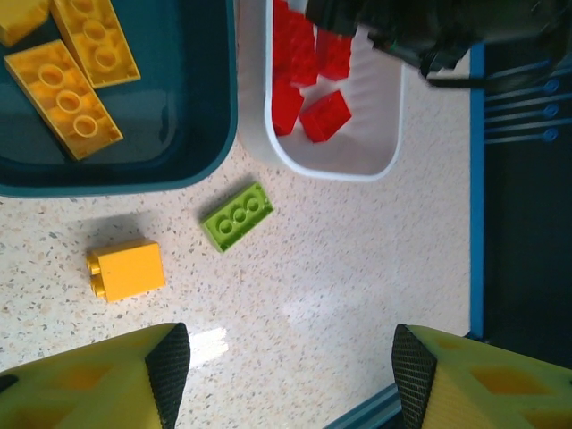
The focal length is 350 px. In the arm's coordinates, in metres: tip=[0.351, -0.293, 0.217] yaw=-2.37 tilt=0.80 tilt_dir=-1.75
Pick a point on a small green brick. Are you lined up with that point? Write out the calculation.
Small green brick: pixel (233, 221)
Going straight down, the gripper lands at: (124, 259)
Gap right in the image: about 0.092 m
Gap up in the image: about 0.021 m
Image right, in the arm's axes = (cos(yaw), sin(yaw)) = (cos(-2.37), sin(-2.37)) = (-0.717, -0.697)
Image up, in the arm's axes = (-sin(yaw), cos(yaw)) = (0.697, -0.717)
Move = gap right * image right + gap up * image up = 0.092 * (-0.717, -0.697) + 0.021 * (0.697, -0.717) = (-0.051, -0.079) m
Goal = tip + move = (0.351, -0.293) + (-0.051, -0.079) = (0.300, -0.372) m
Distance to move = sqrt((-0.051)^2 + (-0.079)^2) = 0.094 m
Lined up (within 0.02 m)? 0.094 >= 0.02, so no
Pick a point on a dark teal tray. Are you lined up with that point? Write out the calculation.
Dark teal tray: pixel (175, 115)
Going straight down, the gripper lands at: (124, 259)
Gap right in the image: about 0.046 m
Gap up in the image: about 0.105 m
Image right, in the arm's axes = (cos(yaw), sin(yaw)) = (cos(-2.37), sin(-2.37)) = (-0.717, -0.697)
Image up, in the arm's axes = (-sin(yaw), cos(yaw)) = (0.697, -0.717)
Move = gap right * image right + gap up * image up = 0.046 * (-0.717, -0.697) + 0.105 * (0.697, -0.717) = (0.040, -0.107) m
Goal = tip + move = (0.351, -0.293) + (0.040, -0.107) = (0.391, -0.400) m
Distance to move = sqrt(0.040^2 + (-0.107)^2) = 0.114 m
Lined up (within 0.02 m)? 0.114 >= 0.02, so no
